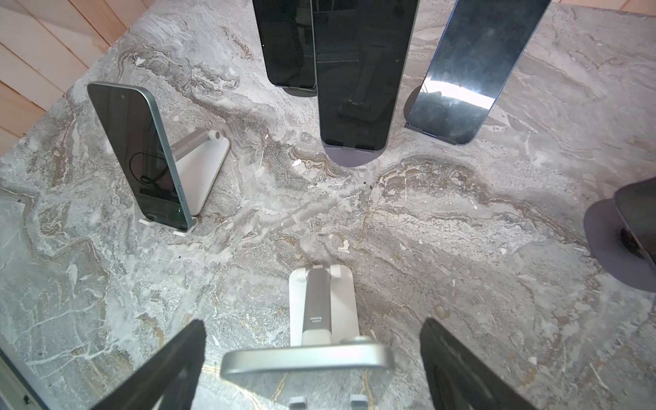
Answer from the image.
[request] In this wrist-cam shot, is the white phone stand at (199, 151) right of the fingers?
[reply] no
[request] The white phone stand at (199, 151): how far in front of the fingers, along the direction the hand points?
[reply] Along the gripper's pointing direction, the white phone stand at (199, 151) lies ahead of the fingertips by 25.2 cm.
